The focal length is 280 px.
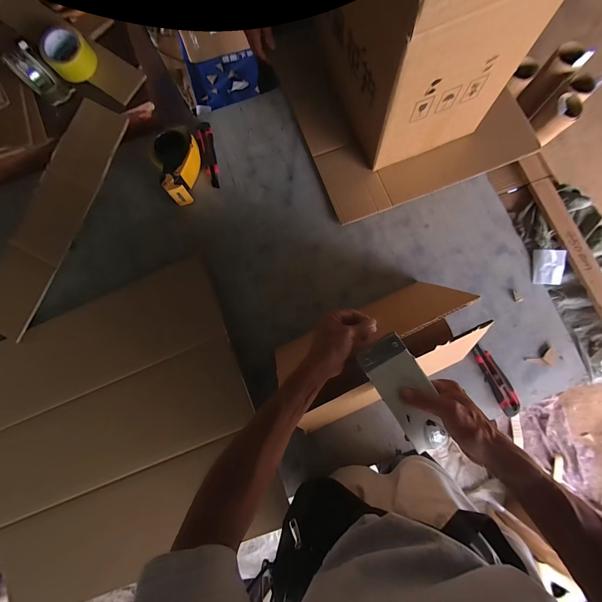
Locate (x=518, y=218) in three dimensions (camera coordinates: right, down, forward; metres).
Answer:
(0.505, -0.191, 0.644)

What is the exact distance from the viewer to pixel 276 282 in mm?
655

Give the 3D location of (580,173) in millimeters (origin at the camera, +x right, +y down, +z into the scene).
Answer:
(1453, -664, 1442)

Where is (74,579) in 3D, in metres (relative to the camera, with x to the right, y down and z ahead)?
(-0.492, 0.607, 0.603)

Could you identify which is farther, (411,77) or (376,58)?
(376,58)

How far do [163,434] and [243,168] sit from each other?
726mm

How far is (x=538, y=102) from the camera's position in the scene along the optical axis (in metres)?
1.259

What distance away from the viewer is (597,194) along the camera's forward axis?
1.441 metres

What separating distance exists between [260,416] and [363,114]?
0.624m

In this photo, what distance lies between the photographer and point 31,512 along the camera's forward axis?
1.933 feet

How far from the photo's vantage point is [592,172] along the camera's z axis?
143.9 centimetres

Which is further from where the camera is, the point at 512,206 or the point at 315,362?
the point at 512,206

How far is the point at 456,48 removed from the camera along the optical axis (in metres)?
0.412

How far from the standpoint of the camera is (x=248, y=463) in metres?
0.342

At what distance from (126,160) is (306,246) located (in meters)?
0.477

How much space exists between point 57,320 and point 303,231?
2.058ft

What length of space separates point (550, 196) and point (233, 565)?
893 millimetres

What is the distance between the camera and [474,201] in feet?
2.113

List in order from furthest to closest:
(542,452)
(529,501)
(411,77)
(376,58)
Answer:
1. (542,452)
2. (376,58)
3. (411,77)
4. (529,501)

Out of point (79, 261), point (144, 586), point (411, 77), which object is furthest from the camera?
point (79, 261)

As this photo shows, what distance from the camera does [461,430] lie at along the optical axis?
1.057 feet

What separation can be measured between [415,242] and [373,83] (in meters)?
0.328

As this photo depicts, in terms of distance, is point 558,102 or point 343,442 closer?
point 343,442
